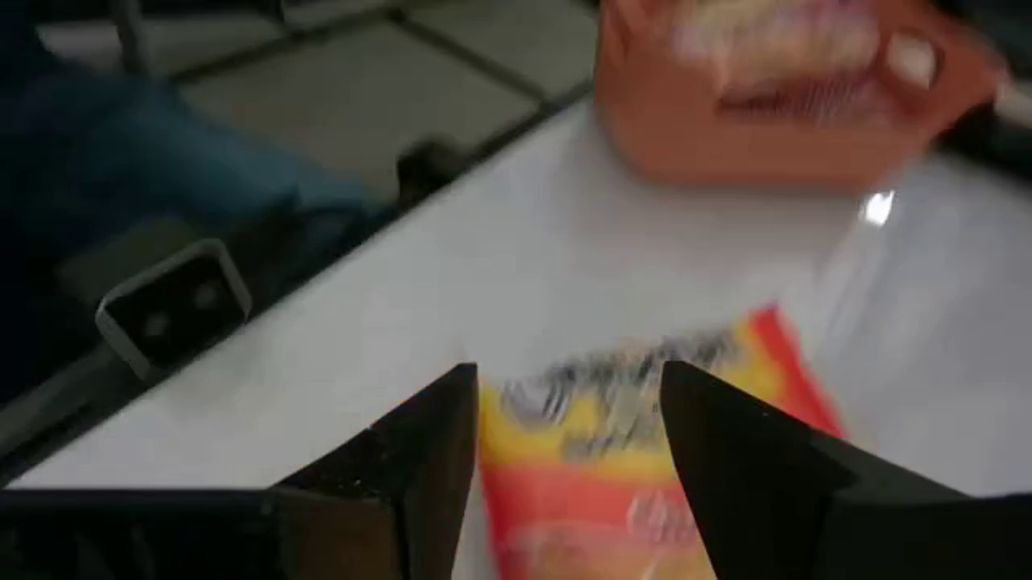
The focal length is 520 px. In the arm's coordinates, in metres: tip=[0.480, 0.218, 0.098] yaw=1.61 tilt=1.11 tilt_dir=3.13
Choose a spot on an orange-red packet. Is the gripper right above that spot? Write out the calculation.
Orange-red packet: at (637, 443)
Spot straight below the gripper: (538, 484)
Gap right in the picture: about 0.032 m
Gap up in the picture: about 0.015 m
Picture right, in the arm's axes = (cos(yaw), sin(yaw)) = (cos(1.61), sin(1.61)) = (-0.039, 0.999)
Picture up, in the arm's axes = (-sin(yaw), cos(yaw)) = (-0.999, -0.039)
Move = gap right * picture right + gap up * picture up = 0.032 * (-0.039, 0.999) + 0.015 * (-0.999, -0.039) = (-0.016, 0.031) m
Target = tip + move = (0.480, 0.218) + (-0.016, 0.031) = (0.464, 0.249) m
Length of the move = sqrt((-0.016)^2 + 0.031^2) = 0.035 m
Lined up (within 0.02 m)? 0.035 >= 0.02, so no
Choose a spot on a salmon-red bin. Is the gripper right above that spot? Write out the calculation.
Salmon-red bin: at (774, 79)
Spot straight below the gripper: (538, 484)
Gap right in the picture: about 0.122 m
Gap up in the picture: about 0.198 m
Picture right, in the arm's axes = (cos(yaw), sin(yaw)) = (cos(1.61), sin(1.61)) = (-0.039, 0.999)
Picture up, in the arm's axes = (-sin(yaw), cos(yaw)) = (-0.999, -0.039)
Move = gap right * picture right + gap up * picture up = 0.122 * (-0.039, 0.999) + 0.198 * (-0.999, -0.039) = (-0.203, 0.114) m
Target = tip + move = (0.480, 0.218) + (-0.203, 0.114) = (0.277, 0.332) m
Length of the move = sqrt((-0.203)^2 + 0.114^2) = 0.233 m
Lined up (within 0.02 m)? 0.233 >= 0.02, so no
